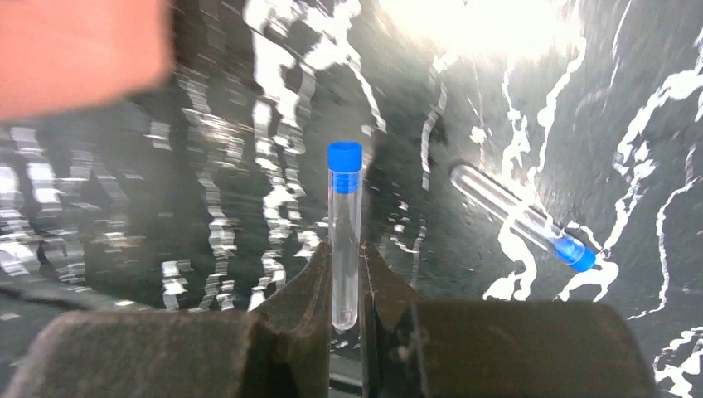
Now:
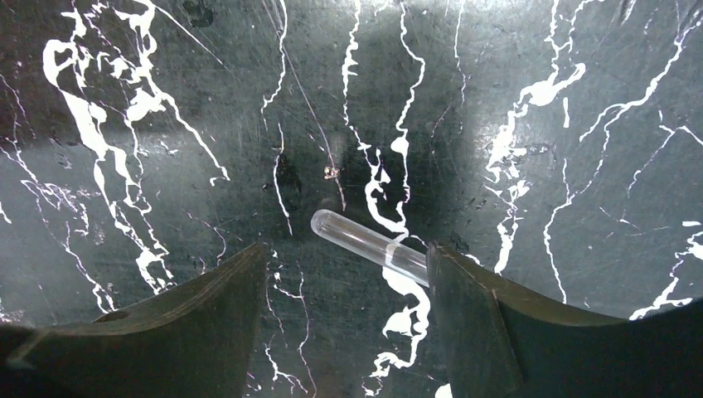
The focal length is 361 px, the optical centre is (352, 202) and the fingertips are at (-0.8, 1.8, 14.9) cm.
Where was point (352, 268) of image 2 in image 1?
[472, 228]
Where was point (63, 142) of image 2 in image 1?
[238, 77]
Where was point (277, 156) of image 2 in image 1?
[432, 113]
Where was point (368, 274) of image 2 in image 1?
[485, 235]
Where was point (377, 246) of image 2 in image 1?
[504, 206]
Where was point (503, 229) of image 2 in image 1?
[622, 205]
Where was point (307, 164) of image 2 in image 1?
[458, 124]
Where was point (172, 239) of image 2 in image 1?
[312, 181]
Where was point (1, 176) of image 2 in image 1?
[166, 101]
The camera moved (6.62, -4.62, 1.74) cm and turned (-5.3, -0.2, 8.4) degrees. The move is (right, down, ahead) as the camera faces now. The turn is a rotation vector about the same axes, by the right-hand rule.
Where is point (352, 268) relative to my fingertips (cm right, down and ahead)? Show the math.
Match in image 1: (472, 228)
Lens distortion: small
Without the rotation = (472, 228) rotated by (5.3, 0.2, -8.4) degrees = (473, 177)
Parallax in x = 473 - 352 = 121 px
Pixels from centre = 473 - 352 = 121 px
Depth = (focal length · move right - pixels from centre · move ahead) / parallax = (361 · 6.62 - 121 · 1.74) / 121 = (2389.82 - 210.54) / 121 = 2179.28 / 121 = 18.0 cm
Right of the camera = (x - centre x) · depth / focal length = (352 - 352) · 18.0 / 361 = 0.0 cm
Down from the camera = (y - centre y) · depth / focal length = (268 - 202) · 18.0 / 361 = 3.3 cm
Offset = (right, down, depth) - fingertips = (0.0, 3.3, 18.0) - (-0.8, 1.8, 14.9) = (0.8, 1.5, 3.1) cm
Between the fingers? no
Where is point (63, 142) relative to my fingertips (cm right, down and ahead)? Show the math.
Match in image 1: (238, 77)
Lens distortion: small
Without the rotation = (238, 77) rotated by (5.3, 0.2, -8.4) degrees = (215, 57)
Parallax in x = 215 - 63 = 152 px
Pixels from centre = 215 - 352 = -137 px
Depth = (focal length · move right - pixels from centre · move ahead) / parallax = (361 · 6.62 - (-137) · 1.74) / 152 = (2389.82 - (-238.38)) / 152 = 2628.2 / 152 = 17.3 cm
Right of the camera ≈ -14.1 cm
Down from the camera ≈ -2.9 cm
Offset = (right, down, depth) - fingertips = (-14.1, -2.9, 17.3) - (-0.8, 1.8, 14.9) = (-13.3, -4.7, 2.4) cm
Between the fingers? no
